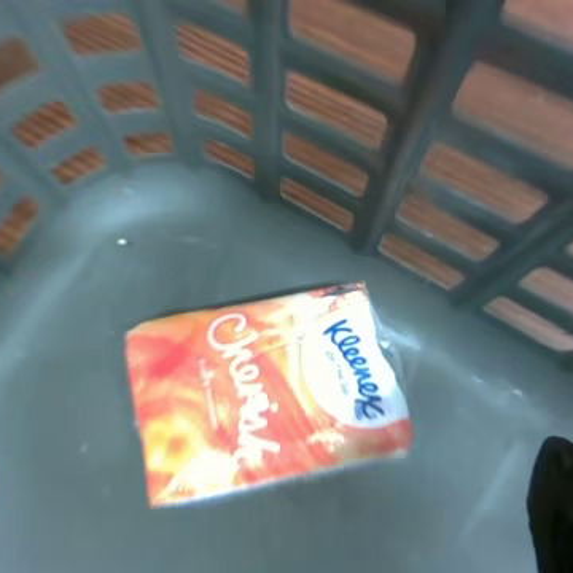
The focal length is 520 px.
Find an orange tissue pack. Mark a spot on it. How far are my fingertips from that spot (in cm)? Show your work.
Where the fingertips would meet: pixel (238, 470), depth ≈ 9.5 cm
Orange tissue pack: pixel (268, 400), depth ≈ 14.7 cm
Ahead = object depth - fingertip depth = 14.7 - 9.5 = 5.2 cm
Right of the fingertips ≈ 0.8 cm
Down from the fingertips ≈ -0.2 cm
Distance = √(ahead² + right² + down²) = √(5.2² + 0.8² + (-0.2)²) = 5.3 cm
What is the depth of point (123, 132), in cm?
16.0
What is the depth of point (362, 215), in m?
0.145
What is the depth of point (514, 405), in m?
0.163
